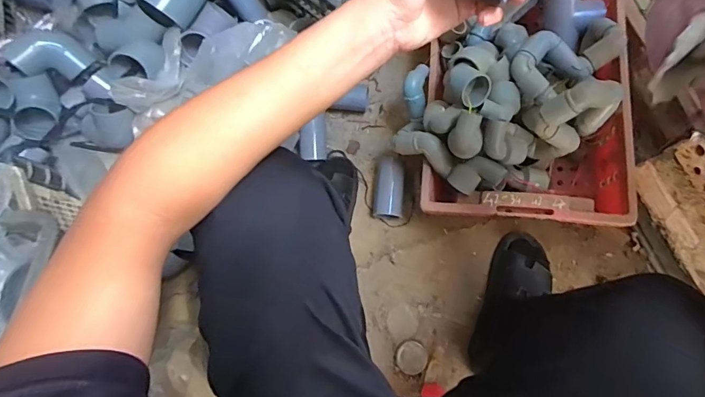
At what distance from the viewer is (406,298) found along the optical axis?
836 mm

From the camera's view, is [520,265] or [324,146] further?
[324,146]

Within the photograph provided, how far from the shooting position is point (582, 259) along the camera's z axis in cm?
80.3

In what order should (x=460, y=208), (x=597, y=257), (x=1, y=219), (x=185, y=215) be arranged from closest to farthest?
(x=185, y=215)
(x=1, y=219)
(x=460, y=208)
(x=597, y=257)

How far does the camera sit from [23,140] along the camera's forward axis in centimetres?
84.0

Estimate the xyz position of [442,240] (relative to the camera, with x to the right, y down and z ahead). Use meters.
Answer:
(0.184, 0.084, 0.849)

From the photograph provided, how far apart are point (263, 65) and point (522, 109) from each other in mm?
528

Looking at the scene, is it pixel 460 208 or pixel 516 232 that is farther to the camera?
pixel 516 232

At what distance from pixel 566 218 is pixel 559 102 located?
20.0cm

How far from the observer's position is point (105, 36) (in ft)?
2.789

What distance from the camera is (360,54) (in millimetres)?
322

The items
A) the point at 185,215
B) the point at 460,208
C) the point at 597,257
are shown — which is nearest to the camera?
the point at 185,215

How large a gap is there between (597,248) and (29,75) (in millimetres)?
1122

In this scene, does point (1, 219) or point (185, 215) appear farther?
point (1, 219)

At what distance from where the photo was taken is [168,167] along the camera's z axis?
0.316m

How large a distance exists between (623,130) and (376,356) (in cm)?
60.7

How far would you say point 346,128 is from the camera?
92.9 cm

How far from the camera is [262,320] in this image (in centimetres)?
36.8

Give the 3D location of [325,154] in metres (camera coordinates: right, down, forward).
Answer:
(-0.051, -0.092, 0.894)

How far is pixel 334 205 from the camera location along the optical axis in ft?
1.404

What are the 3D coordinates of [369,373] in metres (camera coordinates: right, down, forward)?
(0.021, 0.187, 0.469)

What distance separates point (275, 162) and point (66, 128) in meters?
0.679

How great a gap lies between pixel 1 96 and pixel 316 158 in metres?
0.569
